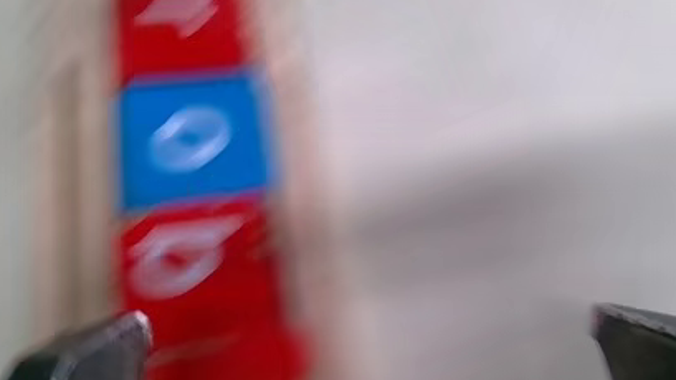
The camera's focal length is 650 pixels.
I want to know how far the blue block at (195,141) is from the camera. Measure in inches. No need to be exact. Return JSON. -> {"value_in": 5}
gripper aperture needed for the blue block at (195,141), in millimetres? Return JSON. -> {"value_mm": 32}
